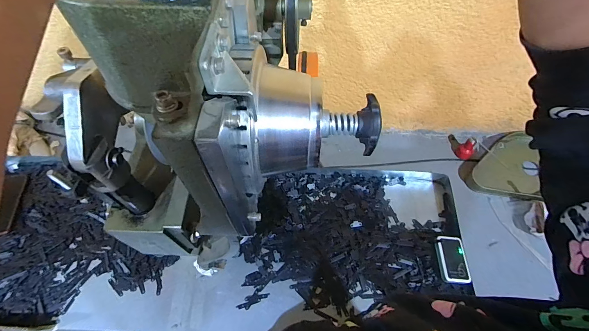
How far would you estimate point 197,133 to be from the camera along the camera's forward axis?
199 millimetres

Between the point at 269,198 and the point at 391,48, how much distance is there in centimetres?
101.4

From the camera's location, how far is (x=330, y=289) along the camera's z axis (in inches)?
26.17

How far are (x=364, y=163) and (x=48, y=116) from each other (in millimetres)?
1692

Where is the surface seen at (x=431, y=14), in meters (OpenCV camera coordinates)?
(0.570, -0.630, 1.241)

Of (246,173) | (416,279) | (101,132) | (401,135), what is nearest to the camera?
(246,173)

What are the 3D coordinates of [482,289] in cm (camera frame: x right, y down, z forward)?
(99.7, 65.8, 157.4)

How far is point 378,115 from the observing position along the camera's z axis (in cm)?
30.0

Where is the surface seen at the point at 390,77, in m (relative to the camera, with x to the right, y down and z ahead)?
(0.490, -0.450, 1.516)

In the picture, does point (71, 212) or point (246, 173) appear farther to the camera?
point (71, 212)

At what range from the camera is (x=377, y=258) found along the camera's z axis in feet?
2.263

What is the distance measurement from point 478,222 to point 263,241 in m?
1.428

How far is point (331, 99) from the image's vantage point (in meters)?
1.686

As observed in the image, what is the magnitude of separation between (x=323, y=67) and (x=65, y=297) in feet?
4.298

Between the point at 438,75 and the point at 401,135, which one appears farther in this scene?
the point at 401,135

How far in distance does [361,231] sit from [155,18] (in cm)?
65.4

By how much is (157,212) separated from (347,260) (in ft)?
1.482

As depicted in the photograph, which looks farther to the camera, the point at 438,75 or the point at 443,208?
the point at 438,75

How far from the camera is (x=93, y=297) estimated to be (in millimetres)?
655

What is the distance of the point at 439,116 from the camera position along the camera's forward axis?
5.682 feet

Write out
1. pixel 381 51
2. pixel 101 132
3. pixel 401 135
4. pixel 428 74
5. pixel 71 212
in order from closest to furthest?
pixel 101 132 < pixel 71 212 < pixel 381 51 < pixel 428 74 < pixel 401 135

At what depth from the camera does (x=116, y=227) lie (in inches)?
15.17

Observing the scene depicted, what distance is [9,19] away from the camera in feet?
0.273
